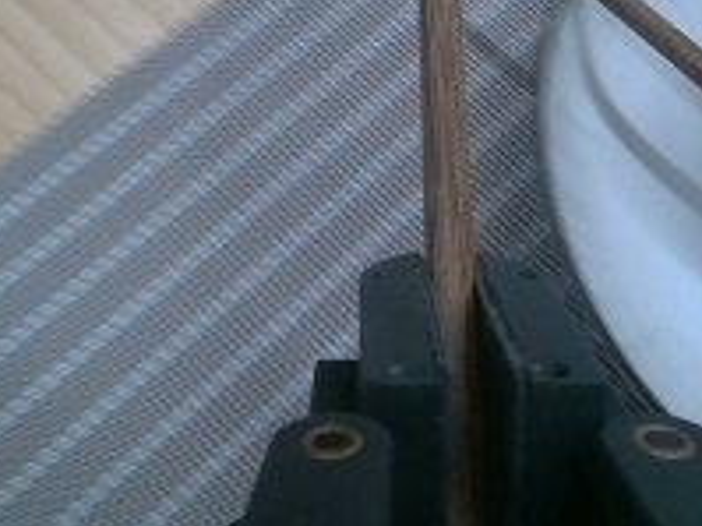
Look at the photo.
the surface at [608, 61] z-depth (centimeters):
18.1
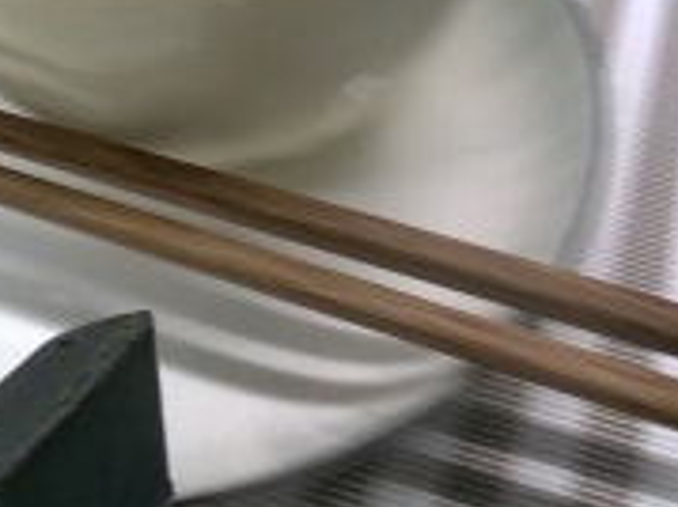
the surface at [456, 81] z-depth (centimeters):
18.7
